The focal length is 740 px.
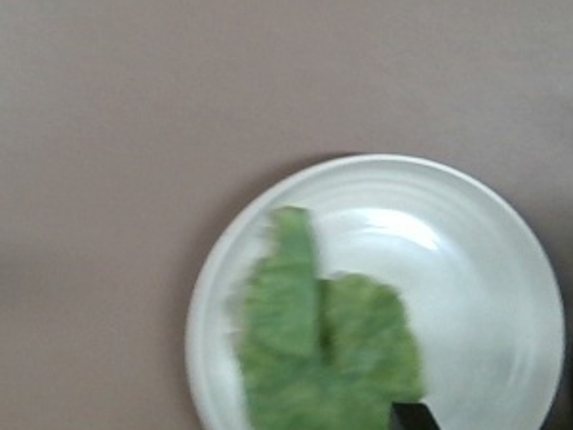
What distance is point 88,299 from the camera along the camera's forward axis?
0.399 meters

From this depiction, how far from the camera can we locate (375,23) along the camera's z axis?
0.401 m

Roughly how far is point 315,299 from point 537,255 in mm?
120

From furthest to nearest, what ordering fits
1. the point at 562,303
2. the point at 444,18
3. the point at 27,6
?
the point at 562,303 → the point at 444,18 → the point at 27,6

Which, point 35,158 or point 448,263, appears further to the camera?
point 448,263

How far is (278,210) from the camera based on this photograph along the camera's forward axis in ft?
1.273

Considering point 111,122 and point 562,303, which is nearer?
point 111,122

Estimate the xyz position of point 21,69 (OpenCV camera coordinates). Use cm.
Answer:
(-14.1, -7.8, 37.9)

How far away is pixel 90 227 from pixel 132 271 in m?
0.033

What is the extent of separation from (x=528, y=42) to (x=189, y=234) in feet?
0.704

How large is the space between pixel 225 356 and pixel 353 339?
0.068 metres

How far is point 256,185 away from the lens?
0.403 metres

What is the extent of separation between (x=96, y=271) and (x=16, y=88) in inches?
4.24

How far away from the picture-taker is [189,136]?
395 millimetres

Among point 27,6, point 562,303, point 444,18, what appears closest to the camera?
point 27,6

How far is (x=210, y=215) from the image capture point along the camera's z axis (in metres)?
0.402

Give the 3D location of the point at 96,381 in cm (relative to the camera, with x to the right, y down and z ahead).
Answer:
(-10.5, 9.1, 40.5)

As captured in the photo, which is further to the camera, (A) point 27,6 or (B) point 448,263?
(B) point 448,263

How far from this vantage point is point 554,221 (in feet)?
1.402

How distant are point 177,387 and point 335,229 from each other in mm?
123

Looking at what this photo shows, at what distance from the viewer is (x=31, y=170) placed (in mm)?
386

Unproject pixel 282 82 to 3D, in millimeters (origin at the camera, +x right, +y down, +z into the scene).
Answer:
(-2, -72, 398)

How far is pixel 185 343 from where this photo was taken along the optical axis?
1.342 feet
